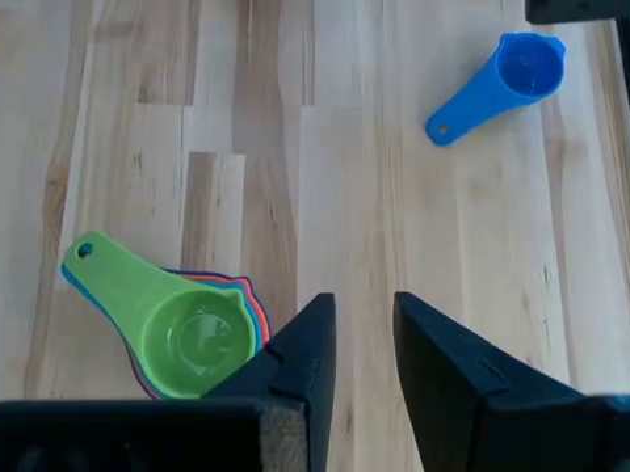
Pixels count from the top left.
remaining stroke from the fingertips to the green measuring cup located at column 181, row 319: 130 millimeters
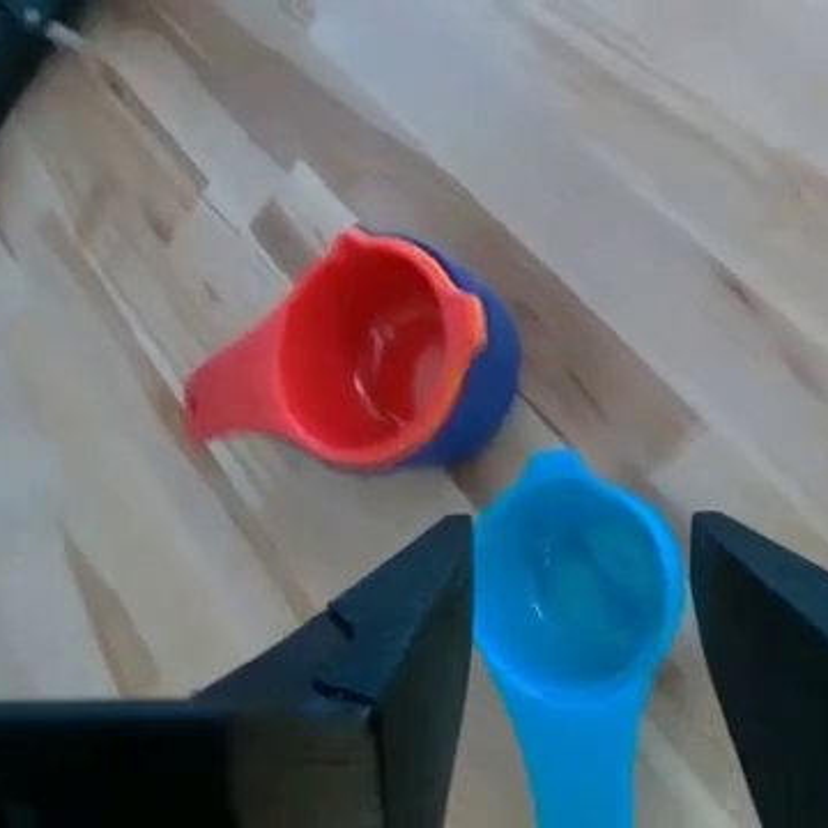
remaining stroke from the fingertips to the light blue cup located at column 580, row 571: 132 millimeters
